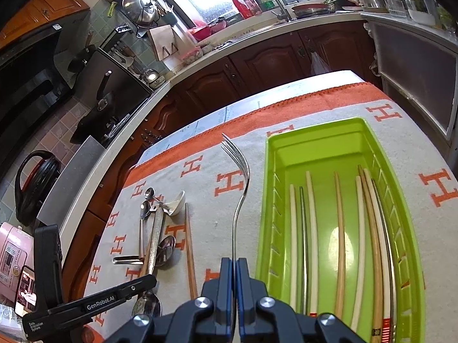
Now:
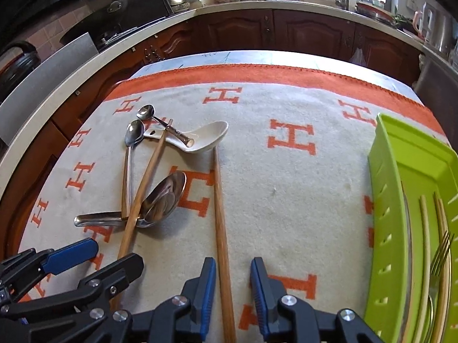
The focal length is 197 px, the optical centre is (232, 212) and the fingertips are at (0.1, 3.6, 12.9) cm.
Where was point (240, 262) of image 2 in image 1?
[200, 270]
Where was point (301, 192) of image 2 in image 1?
[231, 218]
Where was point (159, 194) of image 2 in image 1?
[163, 247]
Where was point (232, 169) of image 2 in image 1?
[195, 218]
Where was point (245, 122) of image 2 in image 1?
[202, 183]
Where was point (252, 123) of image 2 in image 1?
[206, 182]
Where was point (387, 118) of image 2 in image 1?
[275, 137]
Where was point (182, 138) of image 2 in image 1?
[166, 207]
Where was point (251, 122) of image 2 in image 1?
[206, 182]
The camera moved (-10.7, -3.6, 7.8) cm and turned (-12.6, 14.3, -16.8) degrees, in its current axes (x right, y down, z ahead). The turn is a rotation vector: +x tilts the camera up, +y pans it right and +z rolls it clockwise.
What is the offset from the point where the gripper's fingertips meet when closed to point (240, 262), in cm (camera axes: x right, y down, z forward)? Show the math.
In image 1: (200, 270)
Lens distortion: small
Without the rotation = (200, 270) rotated by (12.6, -14.3, 16.8) degrees = (139, 209)
Disparity in x = 139 - 240 = -101 px
Pixels from centre = 139 - 232 = -93 px
Depth = (focal length · move right - pixels from centre · move ahead) / disparity = (197 · (-10.7) - (-93) · 7.8) / (-101) = (-2107.9 - (-725.4)) / (-101) = -1382.5 / (-101) = 13.7 cm
Right of the camera = (x - centre x) · depth / focal length = (240 - 232) · 13.7 / 197 = 0.6 cm
Down from the camera = (y - centre y) · depth / focal length = (262 - 212) · 13.7 / 197 = 3.5 cm
Offset = (right, down, depth) - fingertips = (0.6, 3.5, 13.7) - (0.1, 3.6, 12.9) = (0.5, -0.1, 0.8) cm
Is that point where the fingertips would close? maybe
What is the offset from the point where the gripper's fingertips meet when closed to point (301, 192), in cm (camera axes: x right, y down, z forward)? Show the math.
In image 1: (231, 218)
Lens distortion: small
Without the rotation = (231, 218) rotated by (12.6, -14.3, 16.8) degrees = (186, 166)
Disparity in x = 186 - 301 = -115 px
Pixels from centre = 186 - 232 = -46 px
Depth = (focal length · move right - pixels from centre · move ahead) / disparity = (197 · (-10.7) - (-46) · 7.8) / (-115) = (-2107.9 - (-358.8)) / (-115) = -1749.1 / (-115) = 15.2 cm
Right of the camera ≈ 5.6 cm
Down from the camera ≈ -1.6 cm
Offset = (right, down, depth) - fingertips = (5.6, -1.6, 15.2) - (0.1, 3.6, 12.9) = (5.5, -5.2, 2.3) cm
Is that point where the fingertips would close? no
